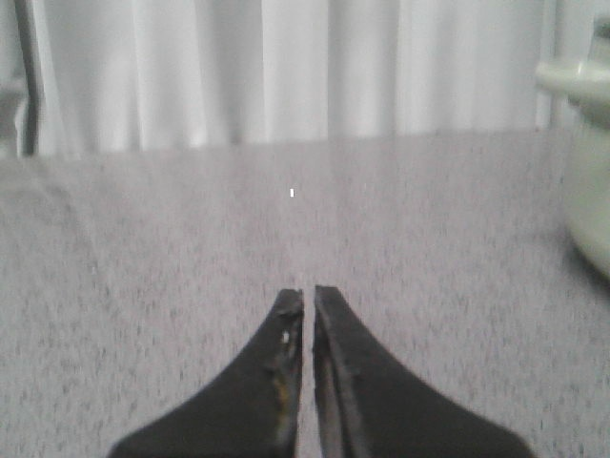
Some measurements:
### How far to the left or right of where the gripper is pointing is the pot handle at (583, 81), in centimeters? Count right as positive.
+13.3

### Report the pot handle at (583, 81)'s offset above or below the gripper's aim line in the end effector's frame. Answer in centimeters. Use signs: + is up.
+5.0

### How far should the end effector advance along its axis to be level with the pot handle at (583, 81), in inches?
5.1

